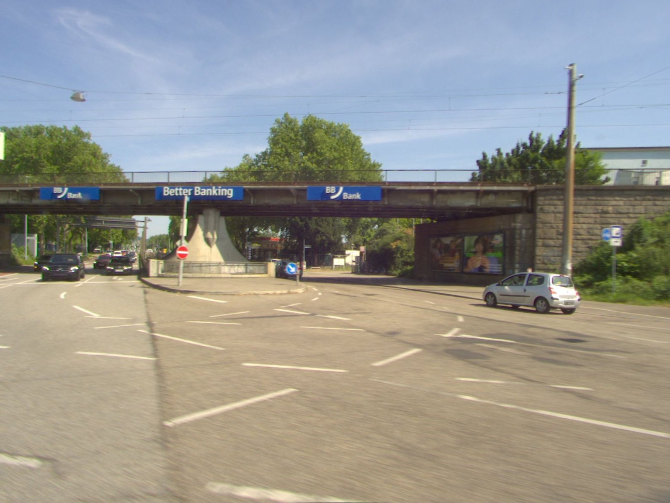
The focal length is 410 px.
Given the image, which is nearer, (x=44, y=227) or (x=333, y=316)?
(x=333, y=316)

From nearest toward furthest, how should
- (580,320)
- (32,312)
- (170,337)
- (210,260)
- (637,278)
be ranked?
(170,337) → (32,312) → (580,320) → (637,278) → (210,260)

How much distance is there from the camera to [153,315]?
10888 mm

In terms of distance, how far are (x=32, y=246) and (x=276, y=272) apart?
4161 cm

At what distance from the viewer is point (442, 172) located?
26.7m

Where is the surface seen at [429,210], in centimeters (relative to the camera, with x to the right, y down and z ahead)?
(718, -295, 3114)

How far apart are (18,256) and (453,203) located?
146ft

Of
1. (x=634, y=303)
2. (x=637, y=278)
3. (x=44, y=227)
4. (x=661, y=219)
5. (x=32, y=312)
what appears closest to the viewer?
(x=32, y=312)

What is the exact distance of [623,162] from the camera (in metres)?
48.7

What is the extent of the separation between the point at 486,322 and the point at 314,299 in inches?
278

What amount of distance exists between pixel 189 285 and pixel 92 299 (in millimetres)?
5051

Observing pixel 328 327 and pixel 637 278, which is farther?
pixel 637 278

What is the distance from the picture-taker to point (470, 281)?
97.2 ft

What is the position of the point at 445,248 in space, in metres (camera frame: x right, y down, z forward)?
(8.63, -0.19, 31.97)

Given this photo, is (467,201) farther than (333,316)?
Yes

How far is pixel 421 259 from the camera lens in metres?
34.8

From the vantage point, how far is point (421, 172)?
26.9 meters

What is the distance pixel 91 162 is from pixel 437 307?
6062 cm

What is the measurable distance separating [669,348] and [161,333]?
10145mm

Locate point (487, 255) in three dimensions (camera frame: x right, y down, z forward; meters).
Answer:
(10.45, 0.24, 28.12)

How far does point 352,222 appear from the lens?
6640 centimetres

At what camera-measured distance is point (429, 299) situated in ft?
62.7

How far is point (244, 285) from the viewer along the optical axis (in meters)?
19.8
